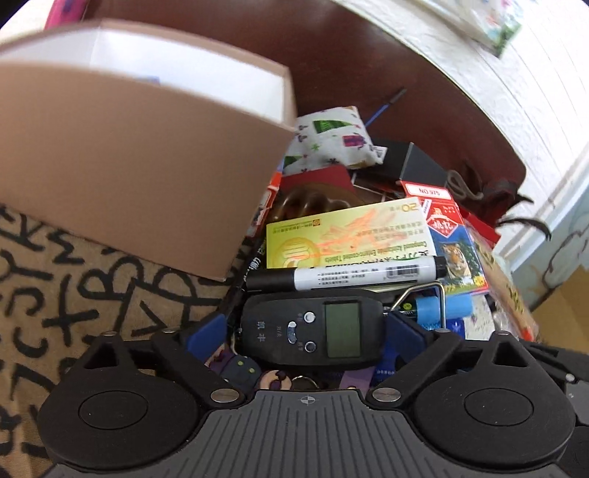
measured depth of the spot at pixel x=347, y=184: 0.254 m
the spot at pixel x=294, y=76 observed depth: 0.314 m
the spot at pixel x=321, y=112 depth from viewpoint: 0.295 m
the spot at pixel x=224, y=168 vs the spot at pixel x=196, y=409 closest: the spot at pixel x=196, y=409
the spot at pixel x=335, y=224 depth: 0.198 m
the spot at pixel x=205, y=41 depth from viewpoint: 0.258 m
